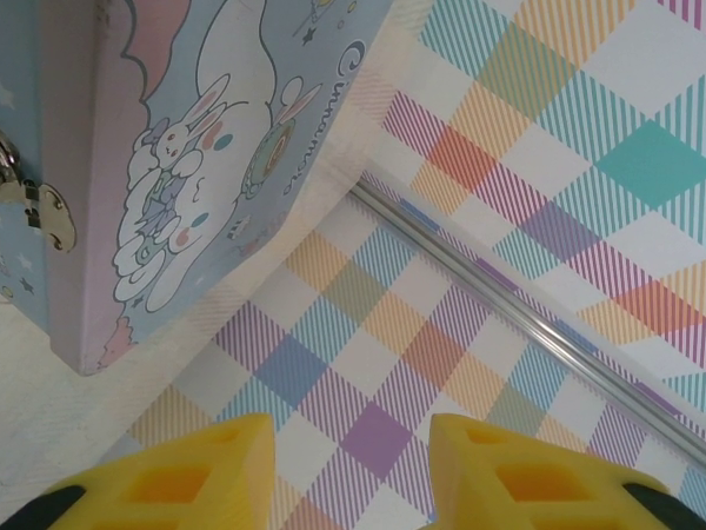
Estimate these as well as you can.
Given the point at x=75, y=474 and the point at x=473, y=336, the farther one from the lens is the point at x=473, y=336.
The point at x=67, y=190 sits 10.3 cm from the camera.
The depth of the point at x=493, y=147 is 62.6 cm.
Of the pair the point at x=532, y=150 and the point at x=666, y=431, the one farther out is the point at x=666, y=431.
